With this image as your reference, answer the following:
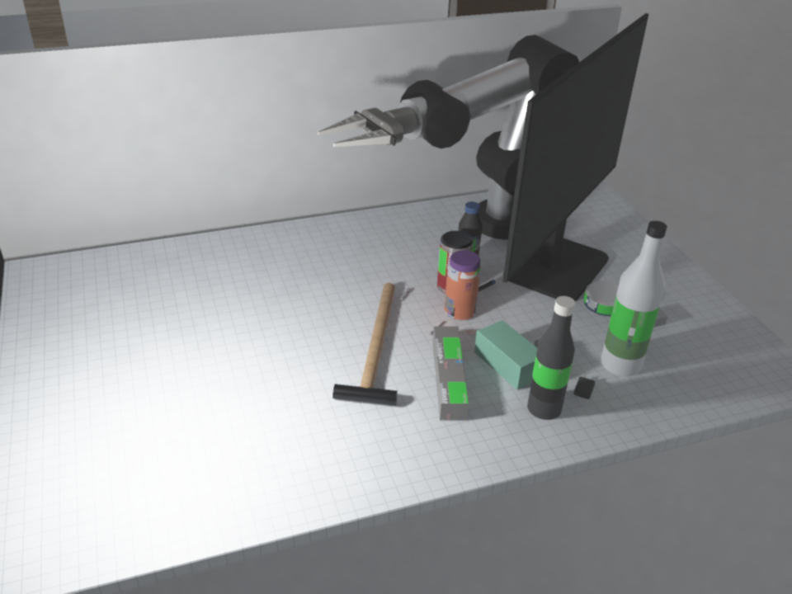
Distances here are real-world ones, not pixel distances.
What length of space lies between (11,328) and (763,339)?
1454 millimetres

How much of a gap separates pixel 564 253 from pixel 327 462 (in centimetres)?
78.1

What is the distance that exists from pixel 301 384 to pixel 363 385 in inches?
4.57

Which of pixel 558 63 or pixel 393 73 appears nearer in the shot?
pixel 558 63

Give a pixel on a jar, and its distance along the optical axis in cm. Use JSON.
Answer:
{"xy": [462, 285], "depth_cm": 152.5}

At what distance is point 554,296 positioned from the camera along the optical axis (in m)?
1.646

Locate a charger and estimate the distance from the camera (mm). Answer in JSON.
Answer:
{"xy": [584, 387], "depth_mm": 1410}

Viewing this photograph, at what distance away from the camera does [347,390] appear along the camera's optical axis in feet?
4.512

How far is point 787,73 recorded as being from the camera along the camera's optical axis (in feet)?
15.356

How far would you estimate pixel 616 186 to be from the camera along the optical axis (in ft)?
11.437

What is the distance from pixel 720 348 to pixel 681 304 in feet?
0.468

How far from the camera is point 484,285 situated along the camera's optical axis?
5.466 feet

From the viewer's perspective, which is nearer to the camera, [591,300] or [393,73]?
[591,300]

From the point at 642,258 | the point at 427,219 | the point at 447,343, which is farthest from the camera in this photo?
the point at 427,219

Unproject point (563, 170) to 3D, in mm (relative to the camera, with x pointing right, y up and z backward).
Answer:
(319, 242, -1523)

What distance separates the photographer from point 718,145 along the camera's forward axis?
3.856 meters

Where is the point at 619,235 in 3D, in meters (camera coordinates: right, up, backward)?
(0.520, 0.143, -1.860)

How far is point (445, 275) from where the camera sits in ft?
5.316

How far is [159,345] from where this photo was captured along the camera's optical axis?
1493 millimetres
